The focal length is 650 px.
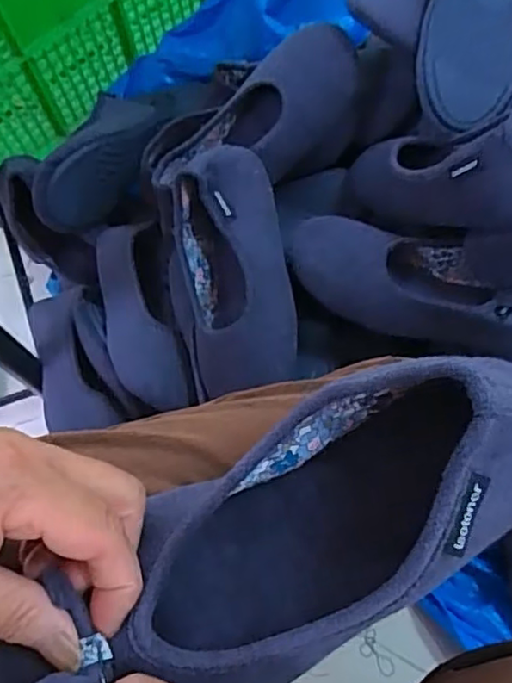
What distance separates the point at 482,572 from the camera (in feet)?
2.251

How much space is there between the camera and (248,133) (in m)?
0.680

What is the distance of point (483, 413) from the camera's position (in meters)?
0.204

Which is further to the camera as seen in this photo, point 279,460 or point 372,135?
point 372,135

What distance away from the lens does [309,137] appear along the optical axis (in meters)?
0.684

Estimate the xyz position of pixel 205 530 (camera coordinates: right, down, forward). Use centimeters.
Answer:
(-2.2, 8.4, 27.7)

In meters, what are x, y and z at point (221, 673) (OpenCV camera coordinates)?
(-0.012, 0.121, 0.222)

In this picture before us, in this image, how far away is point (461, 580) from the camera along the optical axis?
2.268ft

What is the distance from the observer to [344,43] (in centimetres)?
66.1

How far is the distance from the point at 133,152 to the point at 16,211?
5.84 inches

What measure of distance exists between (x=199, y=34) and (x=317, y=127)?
41.6cm

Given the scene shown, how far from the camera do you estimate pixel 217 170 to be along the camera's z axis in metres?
0.621

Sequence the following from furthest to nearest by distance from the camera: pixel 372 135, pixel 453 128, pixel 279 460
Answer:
1. pixel 372 135
2. pixel 453 128
3. pixel 279 460

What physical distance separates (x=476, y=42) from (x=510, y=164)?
0.547ft

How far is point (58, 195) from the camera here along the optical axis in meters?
0.725

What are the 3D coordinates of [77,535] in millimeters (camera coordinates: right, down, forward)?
(-62, 68, 222)

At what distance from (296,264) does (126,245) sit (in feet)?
0.653

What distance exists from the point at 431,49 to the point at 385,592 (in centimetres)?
54.1

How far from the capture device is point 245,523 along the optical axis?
10.86 inches

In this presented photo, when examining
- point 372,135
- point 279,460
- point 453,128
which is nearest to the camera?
point 279,460

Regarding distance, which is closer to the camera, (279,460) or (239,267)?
(279,460)

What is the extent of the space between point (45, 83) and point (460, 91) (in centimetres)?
62.3
